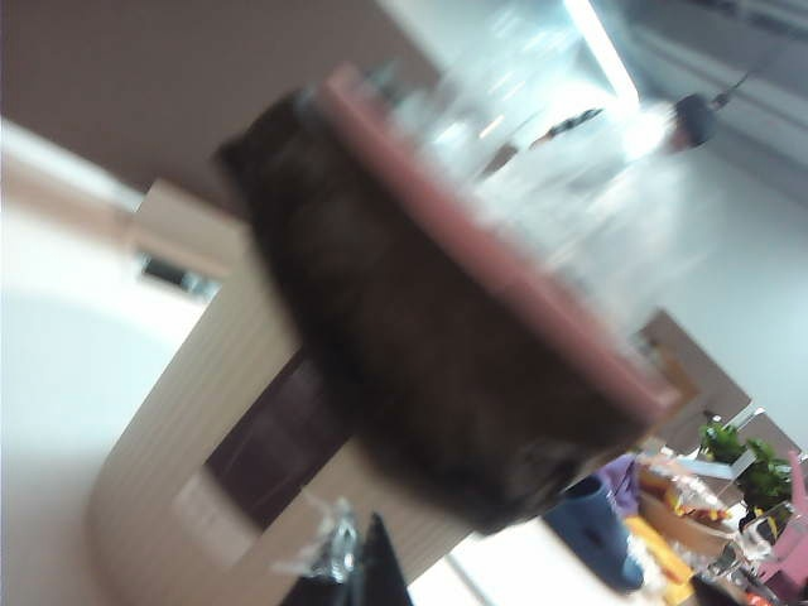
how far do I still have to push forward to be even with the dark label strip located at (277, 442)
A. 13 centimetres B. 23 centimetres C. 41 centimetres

A.

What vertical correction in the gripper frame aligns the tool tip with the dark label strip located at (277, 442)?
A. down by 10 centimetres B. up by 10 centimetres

A.

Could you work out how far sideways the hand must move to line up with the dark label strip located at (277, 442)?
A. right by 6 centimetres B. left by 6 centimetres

B.

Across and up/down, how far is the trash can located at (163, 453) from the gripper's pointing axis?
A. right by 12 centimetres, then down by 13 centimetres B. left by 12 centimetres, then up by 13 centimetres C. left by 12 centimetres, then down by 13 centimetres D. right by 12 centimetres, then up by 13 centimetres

C.

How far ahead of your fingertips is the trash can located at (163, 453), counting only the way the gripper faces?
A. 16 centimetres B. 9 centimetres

A.

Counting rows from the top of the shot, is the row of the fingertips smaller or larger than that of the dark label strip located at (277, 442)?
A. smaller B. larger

B.

